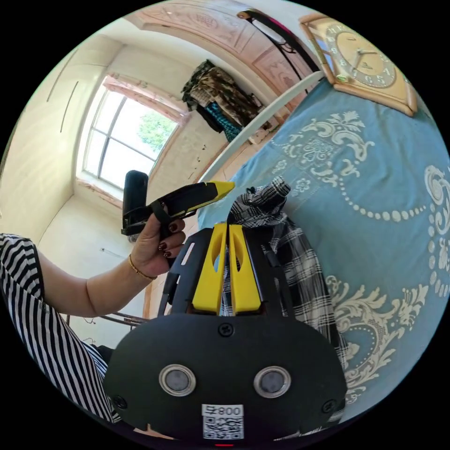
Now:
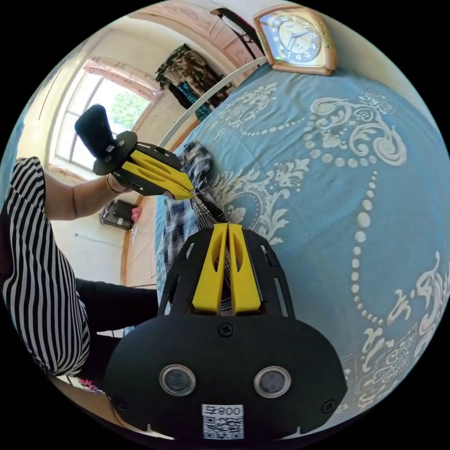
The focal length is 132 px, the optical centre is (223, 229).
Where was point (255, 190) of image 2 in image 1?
[373, 323]
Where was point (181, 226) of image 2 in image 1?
hidden
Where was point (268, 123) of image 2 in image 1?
[386, 199]
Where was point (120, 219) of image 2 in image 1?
hidden
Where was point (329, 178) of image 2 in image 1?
out of view
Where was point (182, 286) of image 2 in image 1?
on the gripper
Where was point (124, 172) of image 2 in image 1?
moved
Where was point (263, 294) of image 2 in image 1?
on the gripper
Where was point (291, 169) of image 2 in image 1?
out of view
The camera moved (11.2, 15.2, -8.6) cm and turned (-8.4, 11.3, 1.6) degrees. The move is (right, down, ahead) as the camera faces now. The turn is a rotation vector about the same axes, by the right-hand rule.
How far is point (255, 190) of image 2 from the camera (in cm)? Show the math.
In image 1: (373, 323)
Lens distortion: too large to triangulate
Depth by eye ≈ 19.5 cm
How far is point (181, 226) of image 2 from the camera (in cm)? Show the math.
In image 1: hidden, so can't triangulate
Depth by eye ≈ 28.3 cm
